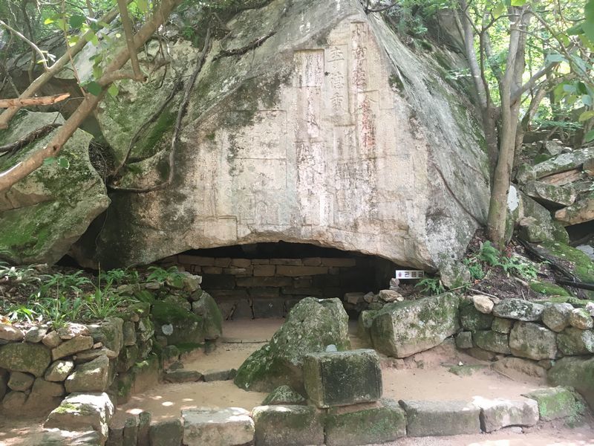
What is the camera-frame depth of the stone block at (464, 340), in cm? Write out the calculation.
Edges: (455, 340), (472, 340)
Real size across the line of sight ≈ 23.7 cm
Apparent size = 472 - 455 = 17 px
Focal length ≈ 470 px
Depth = focal length · real size / apparent size = 470 · 23.7 / 17 = 655.2 cm
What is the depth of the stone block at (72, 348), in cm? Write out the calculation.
Edges: (51, 354), (93, 339)
Real size across the line of sight ≈ 40.5 cm
Apparent size = √((93 - 51)² + (354 - 339)²) = 45 px
Depth = focal length · real size / apparent size = 470 · 40.5 / 45 = 423.0 cm
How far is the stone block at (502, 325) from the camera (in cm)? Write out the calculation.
Edges: (491, 323), (511, 327)
Real size across the line of sight ≈ 26.5 cm
Apparent size = √((511 - 491)² + (327 - 323)²) = 20 px
Depth = focal length · real size / apparent size = 470 · 26.5 / 20 = 622.8 cm
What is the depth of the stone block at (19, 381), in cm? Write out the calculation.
Edges: (7, 381), (34, 381)
Real size across the line of sight ≈ 23.8 cm
Apparent size = 34 - 7 = 27 px
Depth = focal length · real size / apparent size = 470 · 23.8 / 27 = 414.3 cm
